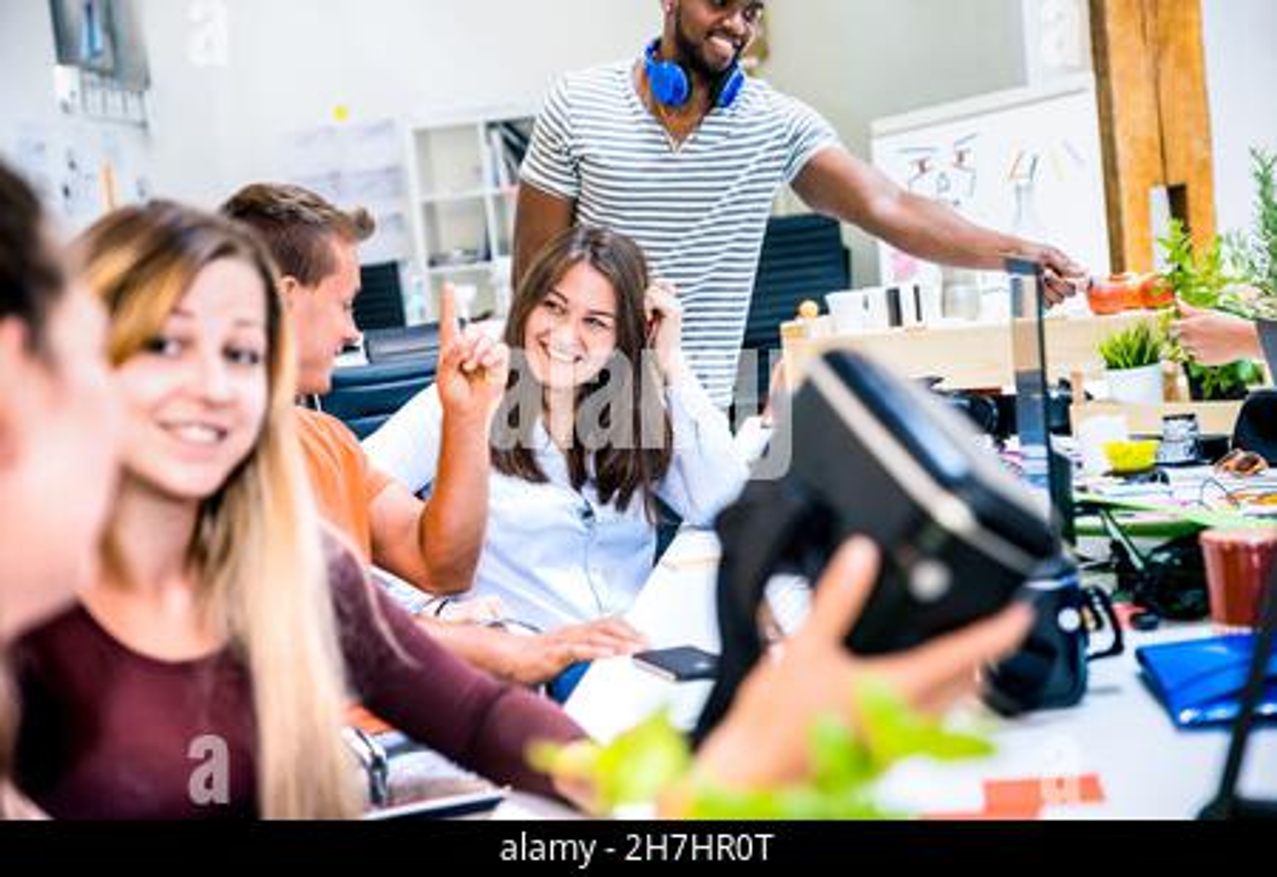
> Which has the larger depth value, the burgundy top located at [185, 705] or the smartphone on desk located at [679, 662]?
I'd go with the smartphone on desk.
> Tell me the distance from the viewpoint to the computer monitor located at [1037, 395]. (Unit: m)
It's about 3.16 m away.
